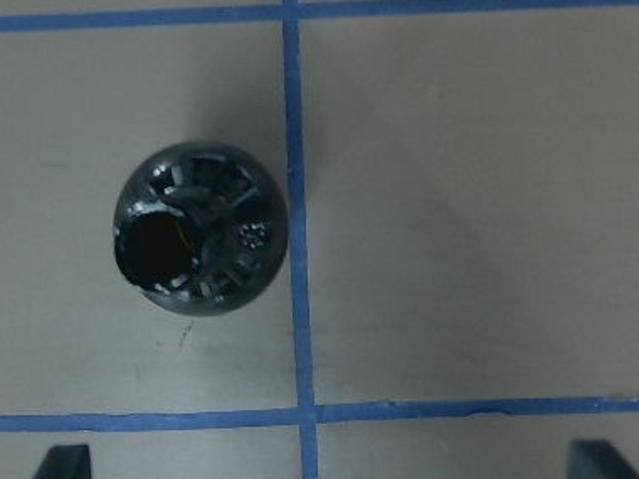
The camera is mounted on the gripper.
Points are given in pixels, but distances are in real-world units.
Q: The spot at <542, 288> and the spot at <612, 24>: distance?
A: around 0.162 metres
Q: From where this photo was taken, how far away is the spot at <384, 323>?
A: around 0.474 metres
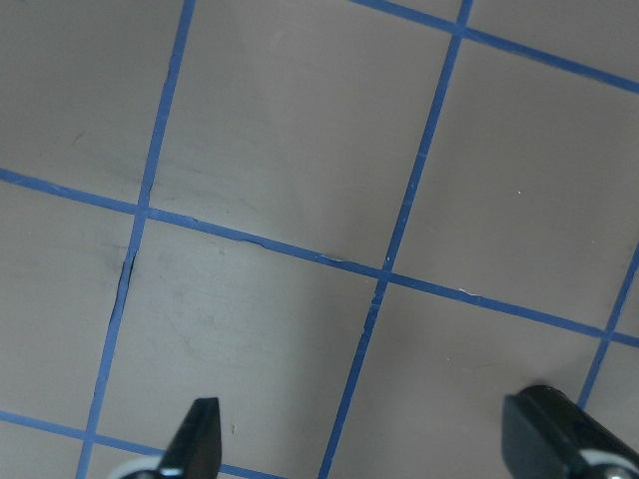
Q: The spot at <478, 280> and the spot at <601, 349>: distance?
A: around 0.153 metres
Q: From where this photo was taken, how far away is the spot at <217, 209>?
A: around 0.439 metres
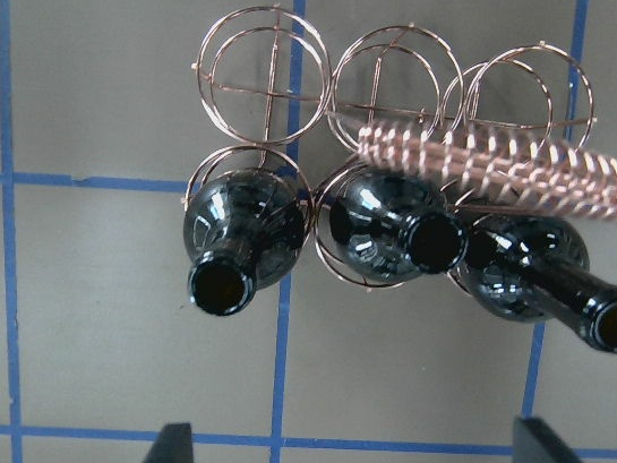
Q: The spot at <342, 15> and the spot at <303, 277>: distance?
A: around 0.227 metres
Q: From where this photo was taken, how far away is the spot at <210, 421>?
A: around 0.495 metres
